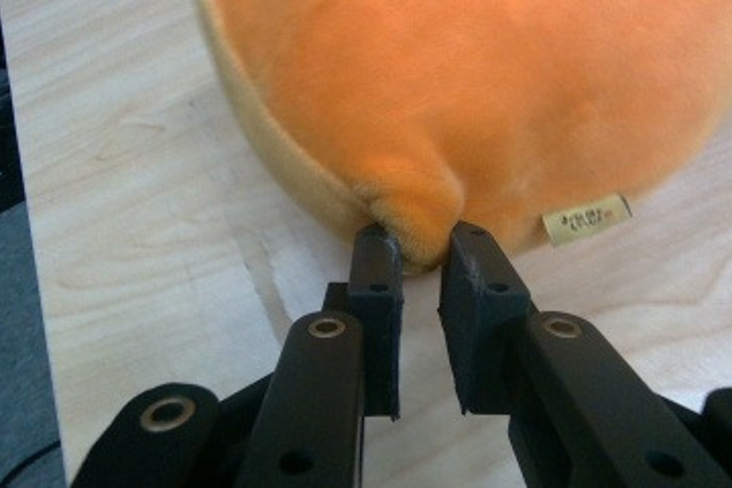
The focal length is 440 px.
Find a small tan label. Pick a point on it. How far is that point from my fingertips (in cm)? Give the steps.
Where the fingertips would meet: pixel (415, 273), depth: about 11.4 cm
Small tan label: pixel (584, 220), depth: about 14.1 cm
Ahead = object depth - fingertip depth = 14.1 - 11.4 = 2.7 cm
Right of the fingertips: about 5.6 cm
Down from the fingertips: about -1.5 cm
Total distance = sqrt(ahead^2 + right^2 + down^2) = sqrt(2.7^2 + 5.6^2 + (-1.5)^2) = 6.4 cm
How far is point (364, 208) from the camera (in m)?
0.11
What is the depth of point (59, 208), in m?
0.18
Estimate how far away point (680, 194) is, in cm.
14.9
